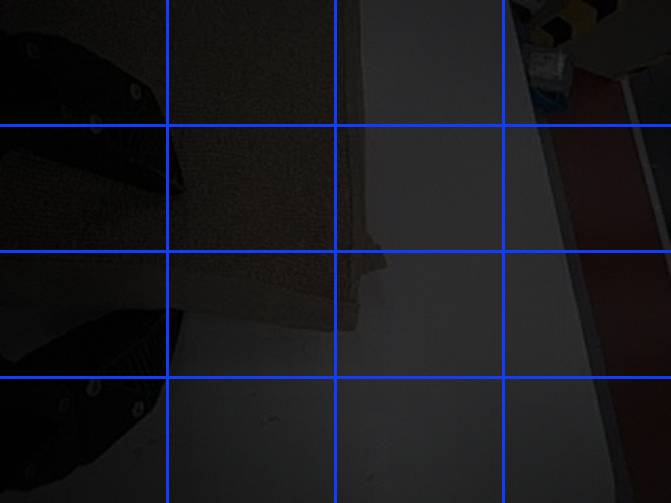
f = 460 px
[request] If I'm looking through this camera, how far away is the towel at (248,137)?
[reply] 22 cm.
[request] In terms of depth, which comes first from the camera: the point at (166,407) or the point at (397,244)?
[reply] The point at (166,407).
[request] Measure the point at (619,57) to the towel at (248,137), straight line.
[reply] 262 cm.
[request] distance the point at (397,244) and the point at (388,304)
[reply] 4 cm.
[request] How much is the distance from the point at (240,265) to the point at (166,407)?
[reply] 7 cm.
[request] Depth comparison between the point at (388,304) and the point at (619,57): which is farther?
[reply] The point at (619,57).
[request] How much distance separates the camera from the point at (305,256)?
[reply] 22 cm.
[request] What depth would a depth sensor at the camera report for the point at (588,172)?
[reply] 209 cm.
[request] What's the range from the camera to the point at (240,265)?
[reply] 20 cm.
